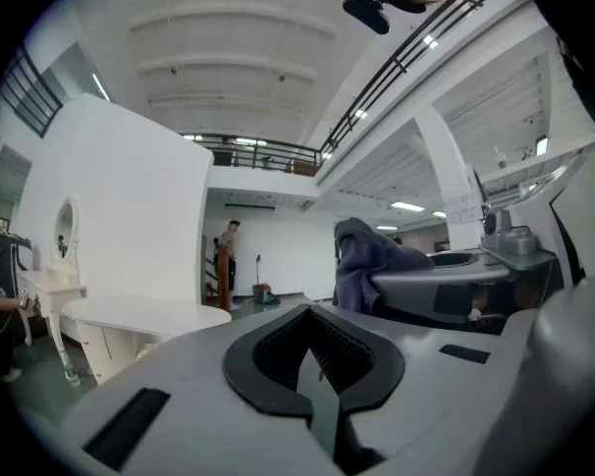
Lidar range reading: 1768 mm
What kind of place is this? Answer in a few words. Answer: A large indoor space with a balcony
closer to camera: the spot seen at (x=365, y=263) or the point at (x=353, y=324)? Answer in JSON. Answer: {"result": "point at (x=353, y=324)"}
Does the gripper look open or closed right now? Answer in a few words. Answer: I can't tell from this view.
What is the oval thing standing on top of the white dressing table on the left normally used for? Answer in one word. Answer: Reflection
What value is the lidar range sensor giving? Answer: The lidar range sensor reads 1768 mm.
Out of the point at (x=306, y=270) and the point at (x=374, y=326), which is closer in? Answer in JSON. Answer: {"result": "point at (x=374, y=326)"}
